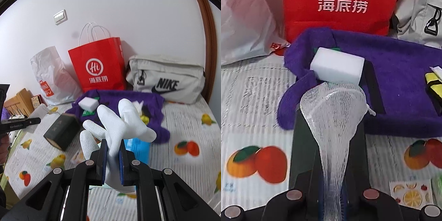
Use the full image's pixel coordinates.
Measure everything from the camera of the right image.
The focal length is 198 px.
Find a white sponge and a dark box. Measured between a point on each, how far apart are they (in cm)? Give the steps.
White sponge: at (337, 66), depth ≈ 30.2 cm
Dark box: at (303, 156), depth ≈ 18.8 cm
Gap in the image plane ≈ 11.7 cm
Depth gap = 30.2 − 18.8 = 11.4 cm
Straight-line distance = √(gap in the image plane² + depth gap²) = √(11.7² + 11.4²) = 16.3 cm
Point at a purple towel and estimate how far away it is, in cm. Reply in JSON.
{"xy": [401, 82], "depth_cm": 35.6}
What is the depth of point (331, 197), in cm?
11.0
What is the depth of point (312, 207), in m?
0.073
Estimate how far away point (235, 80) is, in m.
0.322
